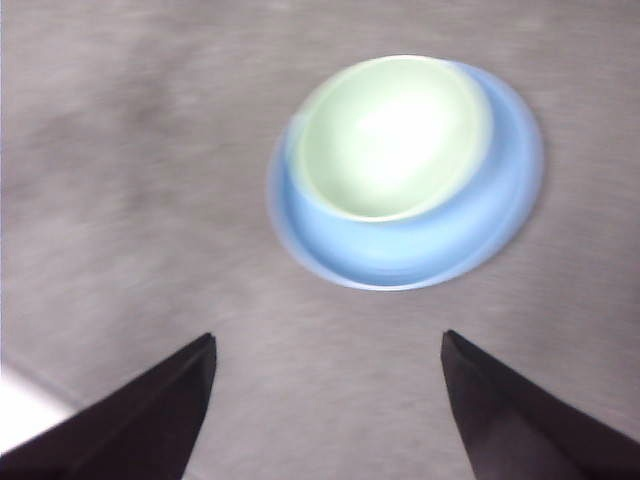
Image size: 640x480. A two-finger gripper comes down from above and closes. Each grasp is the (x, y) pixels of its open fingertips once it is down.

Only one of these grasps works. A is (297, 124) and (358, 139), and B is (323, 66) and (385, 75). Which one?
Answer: A

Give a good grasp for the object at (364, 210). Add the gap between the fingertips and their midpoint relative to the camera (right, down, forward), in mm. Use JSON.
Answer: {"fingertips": [[311, 231], [362, 189]], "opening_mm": 53, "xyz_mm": [7, -22, 360]}

